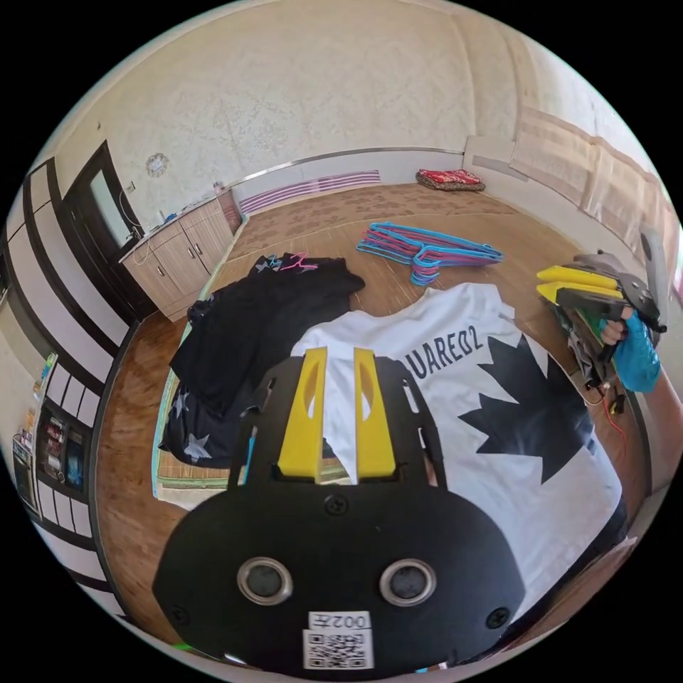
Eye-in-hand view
Input: What's the camera's distance to the spot at pixel (507, 254)?
(A) 58.8 centimeters
(B) 40.2 centimeters
(C) 125.7 centimeters
(D) 86.0 centimeters
Output: A
Input: Estimate the camera's range to the spot at pixel (191, 289).
(A) 71.4 centimeters
(B) 142.1 centimeters
Output: B
Input: Let me check the distance from the spot at pixel (198, 452) to the spot at pixel (264, 368).
(A) 23.1 centimeters
(B) 11.3 centimeters
Output: A
Input: Between the spot at pixel (418, 373) and the spot at pixel (264, 368), which is at greater depth?
(A) the spot at pixel (264, 368)
(B) the spot at pixel (418, 373)
Output: A
Input: depth of the spot at pixel (198, 452)
(A) 72.3 centimeters
(B) 47.4 centimeters
(C) 31.1 centimeters
(D) 110.2 centimeters
Output: C
Input: Find the distance between the spot at pixel (355, 268) and the camera.
(A) 60.8 centimeters
(B) 27.7 centimeters
Output: A
Input: Tell me the distance from the camera to the spot at pixel (176, 255).
(A) 180.1 centimeters
(B) 116.4 centimeters
(C) 75.3 centimeters
Output: B
